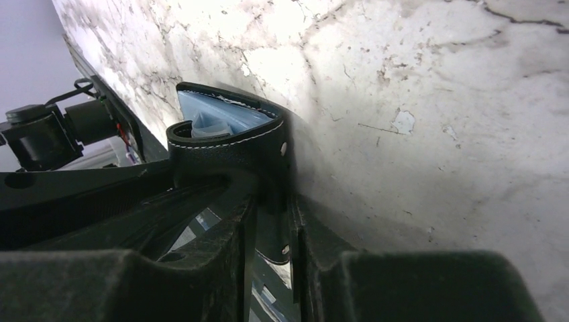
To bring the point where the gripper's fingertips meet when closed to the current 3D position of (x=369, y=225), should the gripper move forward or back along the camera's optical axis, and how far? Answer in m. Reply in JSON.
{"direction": "back", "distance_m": 0.031}

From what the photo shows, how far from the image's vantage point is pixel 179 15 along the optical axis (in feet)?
0.551

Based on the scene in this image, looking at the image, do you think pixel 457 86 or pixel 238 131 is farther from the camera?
pixel 238 131

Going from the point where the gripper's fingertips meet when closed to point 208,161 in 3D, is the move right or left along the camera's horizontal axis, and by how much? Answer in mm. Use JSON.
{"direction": "left", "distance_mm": 29}

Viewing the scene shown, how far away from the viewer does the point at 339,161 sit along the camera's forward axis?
116 millimetres

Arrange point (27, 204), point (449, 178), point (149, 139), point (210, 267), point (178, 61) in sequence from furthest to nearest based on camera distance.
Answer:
point (149, 139) > point (178, 61) > point (27, 204) > point (449, 178) > point (210, 267)

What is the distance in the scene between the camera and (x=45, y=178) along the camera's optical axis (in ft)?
0.386

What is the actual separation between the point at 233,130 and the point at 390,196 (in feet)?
0.257

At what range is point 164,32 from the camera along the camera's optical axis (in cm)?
19.4

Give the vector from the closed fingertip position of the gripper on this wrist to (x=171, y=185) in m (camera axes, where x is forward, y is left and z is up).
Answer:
(0.005, 0.054, 0.006)

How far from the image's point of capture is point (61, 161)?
1.337 ft

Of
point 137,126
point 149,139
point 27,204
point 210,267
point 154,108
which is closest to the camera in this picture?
point 210,267

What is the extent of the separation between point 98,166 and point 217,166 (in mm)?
720

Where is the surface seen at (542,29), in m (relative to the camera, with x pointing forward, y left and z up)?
(0.056, -0.049, 0.026)

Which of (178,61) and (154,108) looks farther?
(154,108)

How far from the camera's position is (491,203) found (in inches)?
3.02

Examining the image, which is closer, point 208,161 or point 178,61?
point 208,161

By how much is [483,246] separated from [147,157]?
17.81 inches

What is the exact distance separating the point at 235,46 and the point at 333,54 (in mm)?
60

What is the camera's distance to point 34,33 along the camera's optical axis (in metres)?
0.568

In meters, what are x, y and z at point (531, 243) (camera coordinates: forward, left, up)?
(0.073, -0.062, -0.020)

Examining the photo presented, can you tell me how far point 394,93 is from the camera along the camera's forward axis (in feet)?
0.279

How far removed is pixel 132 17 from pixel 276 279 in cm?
24.0

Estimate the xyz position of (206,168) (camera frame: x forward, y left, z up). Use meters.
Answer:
(0.137, 0.038, -0.003)

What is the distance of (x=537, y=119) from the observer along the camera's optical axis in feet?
0.203

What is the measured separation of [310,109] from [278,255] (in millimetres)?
93

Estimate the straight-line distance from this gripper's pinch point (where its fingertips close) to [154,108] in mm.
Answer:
207
